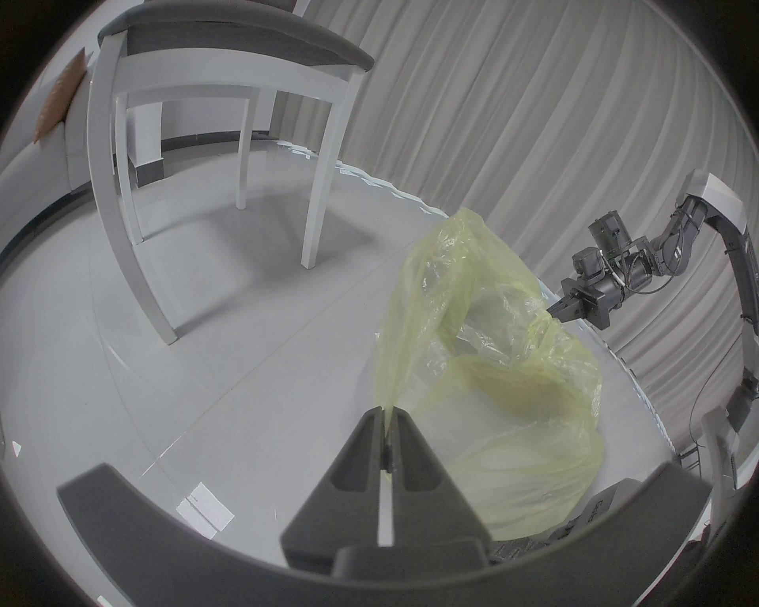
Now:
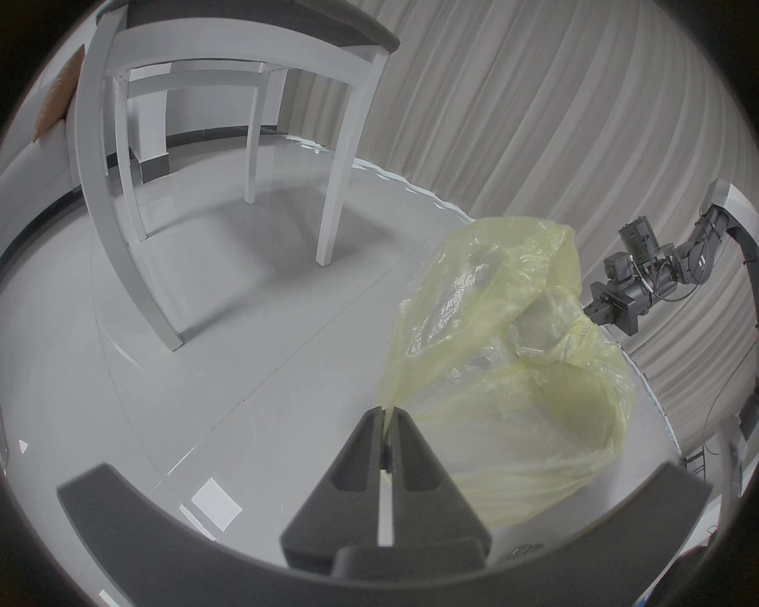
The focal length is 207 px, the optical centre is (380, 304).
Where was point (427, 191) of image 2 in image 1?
[413, 196]
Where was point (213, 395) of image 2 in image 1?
[204, 385]
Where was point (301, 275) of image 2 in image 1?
[287, 277]
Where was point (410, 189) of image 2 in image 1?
[397, 194]
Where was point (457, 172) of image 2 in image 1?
[442, 177]
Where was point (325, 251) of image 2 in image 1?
[309, 254]
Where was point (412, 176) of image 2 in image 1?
[400, 181]
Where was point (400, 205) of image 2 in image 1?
[385, 210]
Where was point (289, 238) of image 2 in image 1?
[276, 243]
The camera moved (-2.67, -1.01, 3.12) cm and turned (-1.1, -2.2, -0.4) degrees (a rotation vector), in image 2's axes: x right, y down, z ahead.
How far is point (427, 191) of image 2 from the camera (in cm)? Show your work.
In image 1: (413, 196)
Lens distortion: too large to triangulate
Estimated depth ≈ 121.8 cm
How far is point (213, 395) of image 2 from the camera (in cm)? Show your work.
In image 1: (204, 385)
Lens distortion: too large to triangulate
Estimated depth ≈ 21.7 cm
